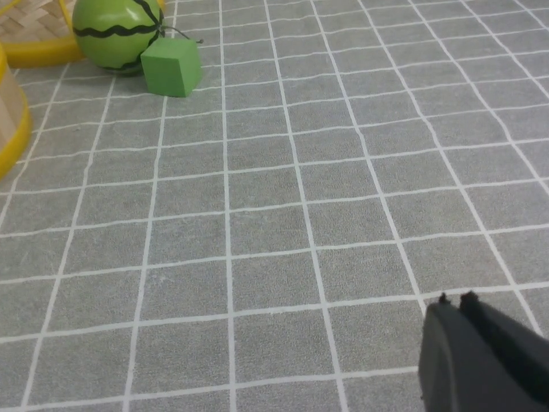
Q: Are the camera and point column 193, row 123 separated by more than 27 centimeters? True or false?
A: true
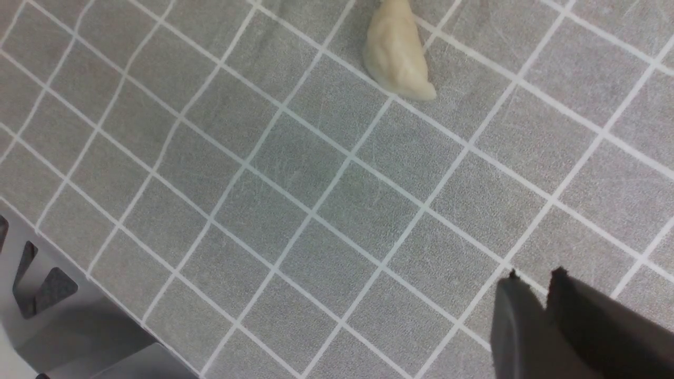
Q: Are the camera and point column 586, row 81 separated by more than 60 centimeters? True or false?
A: false
